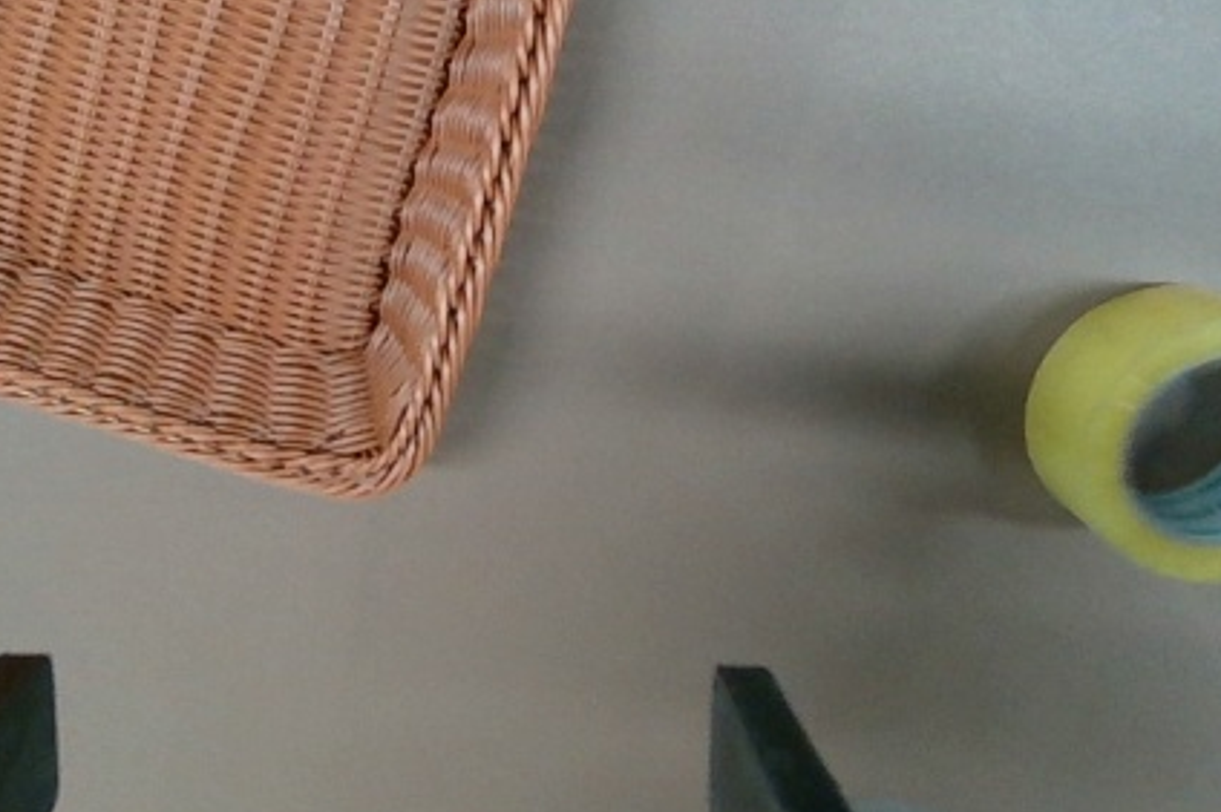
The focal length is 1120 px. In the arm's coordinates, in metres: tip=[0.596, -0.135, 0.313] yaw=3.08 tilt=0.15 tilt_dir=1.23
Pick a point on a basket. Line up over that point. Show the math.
Basket: at (505, 33)
Spot straight below the gripper: (454, 313)
Error right in the picture ≈ 0.021 m
Error up in the picture ≈ 0.100 m
Picture right, in the arm's axes = (cos(yaw), sin(yaw)) = (cos(3.08), sin(3.08)) = (-0.998, 0.062)
Picture up, in the arm's axes = (-sin(yaw), cos(yaw)) = (-0.062, -0.998)
Move = error right × picture right + error up × picture up = 0.021 × (-0.998, 0.062) + 0.100 × (-0.062, -0.998) = (-0.027, -0.098) m
Goal = tip + move = (0.596, -0.135) + (-0.027, -0.098) = (0.569, -0.233) m
Length of the move = √((-0.027)² + (-0.098)²) = 0.102 m
Lined up to begin with (within 0.02 m)? 0.102 ≥ 0.02, so no
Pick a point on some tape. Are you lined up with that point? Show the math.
Tape: at (1098, 421)
Spot straight below the gripper: (454, 313)
Error right in the picture ≈ 0.252 m
Error up in the picture ≈ -0.053 m
Picture right, in the arm's axes = (cos(yaw), sin(yaw)) = (cos(3.08), sin(3.08)) = (-0.998, 0.062)
Picture up, in the arm's axes = (-sin(yaw), cos(yaw)) = (-0.062, -0.998)
Move = error right × picture right + error up × picture up = 0.252 × (-0.998, 0.062) + (-0.053) × (-0.062, -0.998) = (-0.248, 0.069) m
Goal = tip + move = (0.596, -0.135) + (-0.248, 0.069) = (0.348, -0.066) m
Length of the move = √((-0.248)² + 0.069²) = 0.257 m
Lined up (within 0.02 m)? 0.257 ≥ 0.02, so no
